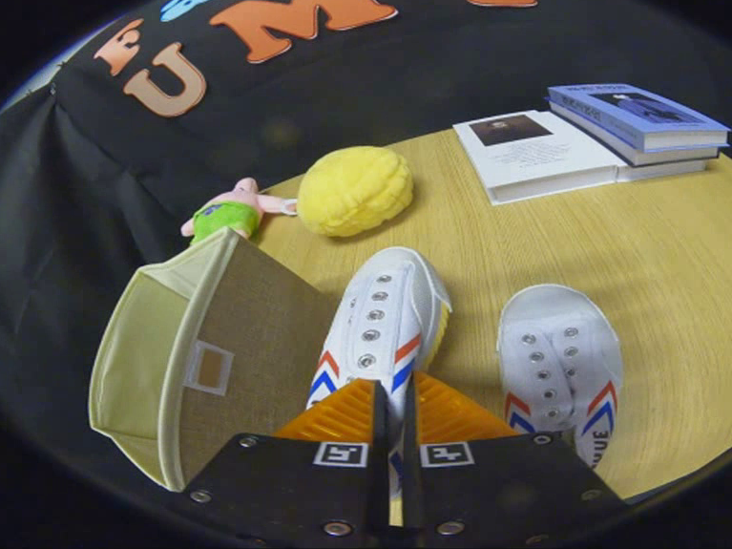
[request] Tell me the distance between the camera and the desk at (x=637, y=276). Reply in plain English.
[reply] The distance between the lens and the desk at (x=637, y=276) is 195 mm.
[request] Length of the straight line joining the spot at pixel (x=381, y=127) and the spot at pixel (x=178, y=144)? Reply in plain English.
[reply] A straight line from the spot at pixel (x=381, y=127) to the spot at pixel (x=178, y=144) would be 564 mm long.
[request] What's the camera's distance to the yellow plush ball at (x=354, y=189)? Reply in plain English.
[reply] The yellow plush ball at (x=354, y=189) appears at a camera distance of 326 mm.
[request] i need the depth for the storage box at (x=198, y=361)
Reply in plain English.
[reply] The camera is separated from the storage box at (x=198, y=361) by 145 mm.
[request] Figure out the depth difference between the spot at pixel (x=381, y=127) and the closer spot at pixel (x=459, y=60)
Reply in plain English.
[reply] Along the optical axis, the spot at pixel (x=381, y=127) is offset behind the spot at pixel (x=459, y=60) by 167 mm.
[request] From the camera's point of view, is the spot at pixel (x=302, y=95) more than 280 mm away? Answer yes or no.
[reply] yes
